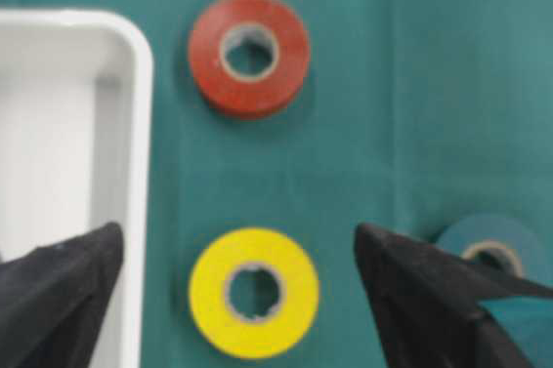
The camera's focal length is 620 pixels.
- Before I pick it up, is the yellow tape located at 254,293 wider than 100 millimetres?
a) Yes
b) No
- b
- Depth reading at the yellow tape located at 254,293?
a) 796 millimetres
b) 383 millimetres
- b
